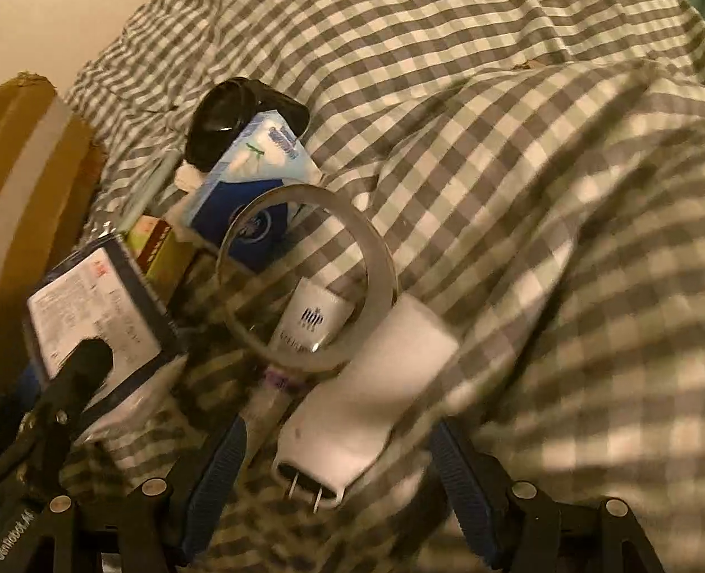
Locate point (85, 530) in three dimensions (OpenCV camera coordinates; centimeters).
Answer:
(-6.2, 5.4, 4.6)

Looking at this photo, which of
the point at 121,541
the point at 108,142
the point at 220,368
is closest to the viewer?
the point at 121,541

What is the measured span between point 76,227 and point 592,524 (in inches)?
15.44

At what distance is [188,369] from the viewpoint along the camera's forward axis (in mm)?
189

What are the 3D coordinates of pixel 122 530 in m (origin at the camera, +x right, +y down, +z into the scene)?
(-0.048, 0.049, 0.046)

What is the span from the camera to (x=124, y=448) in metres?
0.165

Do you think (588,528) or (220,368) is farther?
(220,368)

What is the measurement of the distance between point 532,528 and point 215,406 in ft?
0.563

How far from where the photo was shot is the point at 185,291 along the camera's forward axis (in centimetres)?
21.3

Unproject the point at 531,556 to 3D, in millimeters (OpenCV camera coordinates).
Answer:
(36, 51, 45)

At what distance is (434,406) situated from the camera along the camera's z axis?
12.4cm

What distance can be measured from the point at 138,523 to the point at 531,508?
0.290ft

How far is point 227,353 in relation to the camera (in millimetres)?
191

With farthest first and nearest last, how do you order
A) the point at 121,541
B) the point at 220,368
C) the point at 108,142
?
1. the point at 108,142
2. the point at 220,368
3. the point at 121,541

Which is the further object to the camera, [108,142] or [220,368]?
[108,142]

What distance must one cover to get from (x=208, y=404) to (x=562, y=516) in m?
0.181

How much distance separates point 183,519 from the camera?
5.6 cm

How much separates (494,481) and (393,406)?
64 millimetres

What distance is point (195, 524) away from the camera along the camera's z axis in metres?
0.058

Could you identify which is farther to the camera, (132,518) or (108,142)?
(108,142)

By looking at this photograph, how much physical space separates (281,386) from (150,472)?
0.101 meters

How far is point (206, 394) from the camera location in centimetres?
18.1

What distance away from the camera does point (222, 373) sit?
0.186 meters
